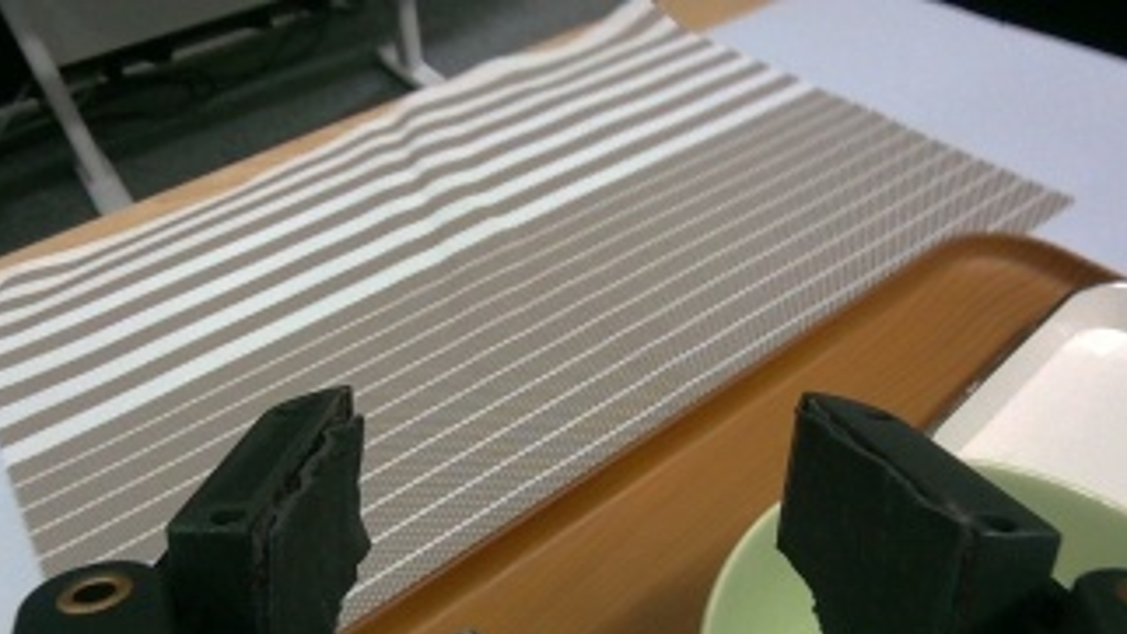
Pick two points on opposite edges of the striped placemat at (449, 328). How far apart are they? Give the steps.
Actual span ≈ 45.3 cm
Edges: (24, 512), (911, 129)
Span in the image = sqrt((911 - 24)^2 + (512 - 129)^2) = 966 px
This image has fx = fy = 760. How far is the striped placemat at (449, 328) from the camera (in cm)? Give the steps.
Distance from the camera = focal length * actual span / span in the image = 760 * 45.3 / 966 = 35.6 cm
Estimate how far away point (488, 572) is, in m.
0.239
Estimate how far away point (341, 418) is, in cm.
9.6
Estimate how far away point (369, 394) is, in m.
0.300
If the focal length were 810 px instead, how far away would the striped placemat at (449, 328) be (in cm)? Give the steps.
Distance from the camera = focal length * actual span / span in the image = 810 * 45.3 / 966 = 38.0 cm
